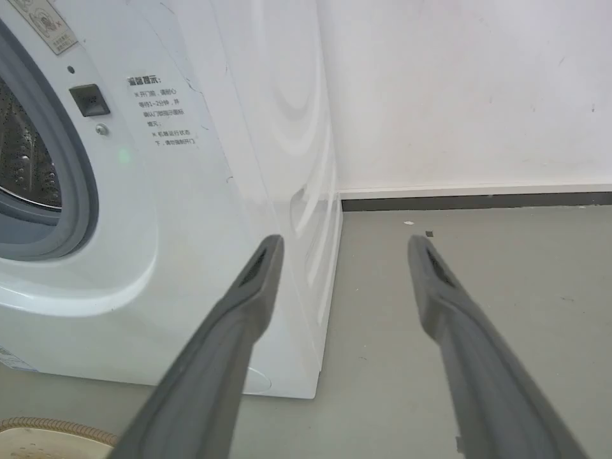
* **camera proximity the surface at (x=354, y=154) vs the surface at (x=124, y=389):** the surface at (x=124, y=389)
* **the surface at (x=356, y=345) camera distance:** 0.569 meters
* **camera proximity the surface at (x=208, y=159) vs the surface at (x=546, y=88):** the surface at (x=208, y=159)
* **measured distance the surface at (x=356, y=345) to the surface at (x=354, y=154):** 0.445 meters
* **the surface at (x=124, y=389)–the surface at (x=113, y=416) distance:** 0.045 meters
